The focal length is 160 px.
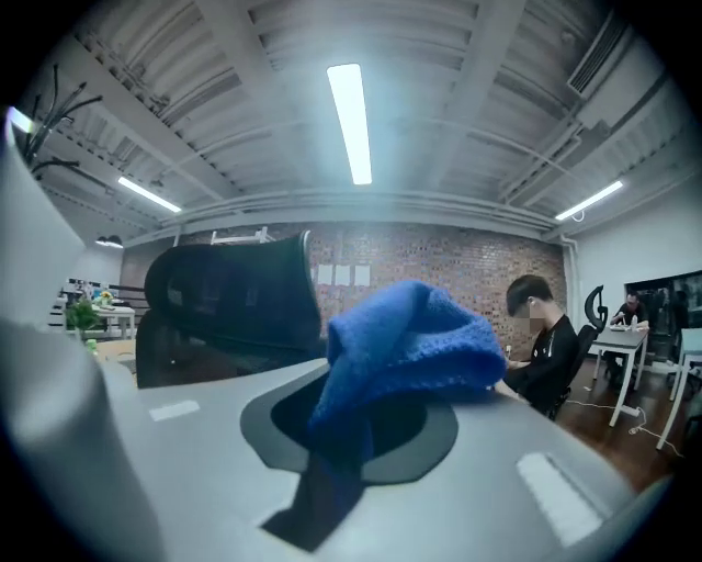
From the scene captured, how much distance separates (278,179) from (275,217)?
2.148 feet

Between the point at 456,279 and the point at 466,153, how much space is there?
5.618ft

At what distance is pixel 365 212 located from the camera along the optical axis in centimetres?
246.3

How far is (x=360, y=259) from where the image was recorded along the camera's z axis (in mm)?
2405

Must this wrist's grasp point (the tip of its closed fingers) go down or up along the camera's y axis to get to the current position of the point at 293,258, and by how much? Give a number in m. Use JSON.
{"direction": "up", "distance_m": 0.076}

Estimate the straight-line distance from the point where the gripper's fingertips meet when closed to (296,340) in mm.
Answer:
96

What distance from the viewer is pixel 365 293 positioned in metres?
2.33

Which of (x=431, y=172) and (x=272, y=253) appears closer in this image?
(x=272, y=253)

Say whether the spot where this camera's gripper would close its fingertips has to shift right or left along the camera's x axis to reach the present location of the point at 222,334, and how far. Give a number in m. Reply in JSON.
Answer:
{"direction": "left", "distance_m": 0.141}

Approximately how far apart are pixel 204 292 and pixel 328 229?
246.9 cm

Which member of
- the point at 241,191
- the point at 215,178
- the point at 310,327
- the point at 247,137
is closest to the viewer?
the point at 310,327

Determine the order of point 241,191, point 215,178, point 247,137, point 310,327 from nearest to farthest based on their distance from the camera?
point 310,327
point 247,137
point 215,178
point 241,191

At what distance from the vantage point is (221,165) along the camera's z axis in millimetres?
1840

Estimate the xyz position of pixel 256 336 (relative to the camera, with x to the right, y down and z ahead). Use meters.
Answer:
(-0.103, 0.062, 0.156)

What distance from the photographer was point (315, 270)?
8.080 feet

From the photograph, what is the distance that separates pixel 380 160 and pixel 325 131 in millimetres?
803

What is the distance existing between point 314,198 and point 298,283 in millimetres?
2443

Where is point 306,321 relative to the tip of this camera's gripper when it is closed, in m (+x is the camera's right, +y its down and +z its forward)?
(-0.045, -0.005, 0.073)

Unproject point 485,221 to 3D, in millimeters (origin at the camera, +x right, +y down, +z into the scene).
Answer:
(2209, -953, 2244)

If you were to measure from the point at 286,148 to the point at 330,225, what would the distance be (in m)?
1.27

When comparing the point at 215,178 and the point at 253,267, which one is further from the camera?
the point at 215,178

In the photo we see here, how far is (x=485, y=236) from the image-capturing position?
2.25m

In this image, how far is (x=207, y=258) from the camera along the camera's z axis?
7.83 inches

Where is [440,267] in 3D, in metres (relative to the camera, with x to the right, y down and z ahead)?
(1.291, -0.162, 2.270)

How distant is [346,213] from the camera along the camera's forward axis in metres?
2.50

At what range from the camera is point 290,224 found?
2632 mm

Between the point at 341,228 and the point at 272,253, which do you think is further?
the point at 341,228
